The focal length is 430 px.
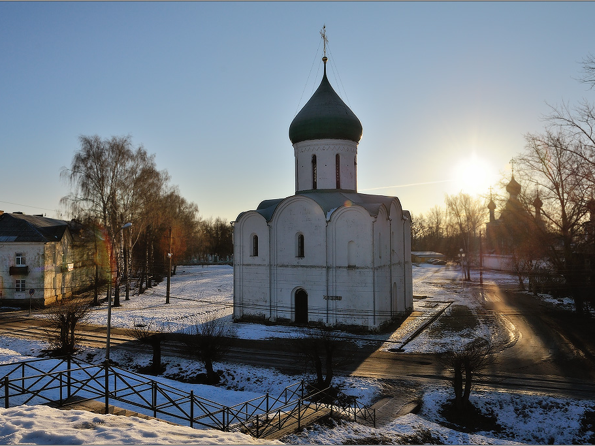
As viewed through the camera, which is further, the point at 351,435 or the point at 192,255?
the point at 192,255

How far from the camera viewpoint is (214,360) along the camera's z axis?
648 inches

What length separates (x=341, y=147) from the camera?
24.1m

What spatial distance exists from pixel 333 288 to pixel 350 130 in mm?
8979

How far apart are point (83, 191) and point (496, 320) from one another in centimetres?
2584

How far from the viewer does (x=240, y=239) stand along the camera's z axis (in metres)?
24.3

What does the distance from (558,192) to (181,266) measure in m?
52.2

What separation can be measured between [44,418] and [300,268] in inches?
615

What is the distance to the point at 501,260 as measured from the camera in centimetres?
5488

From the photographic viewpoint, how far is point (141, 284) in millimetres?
35310

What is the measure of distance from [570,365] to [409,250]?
11924 mm

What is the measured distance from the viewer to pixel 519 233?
25.1 m

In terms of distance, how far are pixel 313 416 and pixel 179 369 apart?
7.42 m

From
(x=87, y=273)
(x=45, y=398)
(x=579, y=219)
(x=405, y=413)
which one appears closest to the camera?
(x=45, y=398)

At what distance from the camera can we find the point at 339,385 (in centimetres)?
1373

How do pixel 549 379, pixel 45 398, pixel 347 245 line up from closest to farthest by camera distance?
pixel 45 398, pixel 549 379, pixel 347 245

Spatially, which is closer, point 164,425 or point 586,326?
point 164,425

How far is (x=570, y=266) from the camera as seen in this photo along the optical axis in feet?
76.6

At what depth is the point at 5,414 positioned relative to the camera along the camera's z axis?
297 inches

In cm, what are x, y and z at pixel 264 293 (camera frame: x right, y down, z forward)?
(-181, 382, 2305)

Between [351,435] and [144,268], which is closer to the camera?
[351,435]

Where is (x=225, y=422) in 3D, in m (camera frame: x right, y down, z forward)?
(-1.80, 4.99, 10.62)

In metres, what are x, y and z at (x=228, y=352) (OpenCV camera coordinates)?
(-2.85, 5.32, 17.50)
